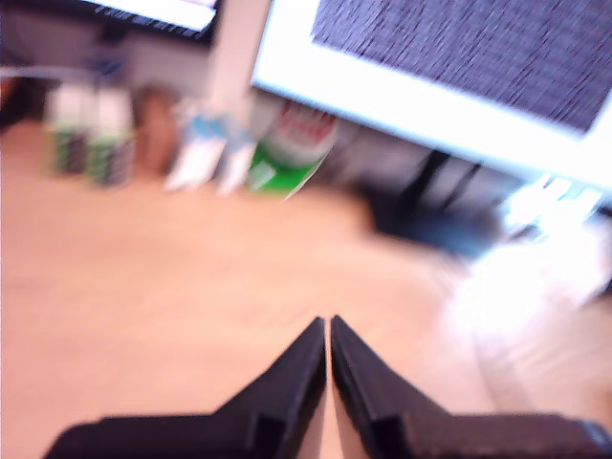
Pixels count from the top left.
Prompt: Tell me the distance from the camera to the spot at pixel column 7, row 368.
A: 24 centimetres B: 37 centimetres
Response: A

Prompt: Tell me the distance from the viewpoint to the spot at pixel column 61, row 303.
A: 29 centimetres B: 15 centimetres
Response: A

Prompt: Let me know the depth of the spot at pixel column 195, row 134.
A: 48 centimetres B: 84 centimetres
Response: A

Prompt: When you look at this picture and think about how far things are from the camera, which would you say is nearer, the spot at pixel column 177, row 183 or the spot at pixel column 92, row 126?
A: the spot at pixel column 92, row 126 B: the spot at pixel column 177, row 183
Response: A

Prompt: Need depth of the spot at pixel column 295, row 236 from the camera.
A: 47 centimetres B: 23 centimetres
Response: A

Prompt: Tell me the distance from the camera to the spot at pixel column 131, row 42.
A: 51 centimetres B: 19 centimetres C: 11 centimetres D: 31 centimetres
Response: A

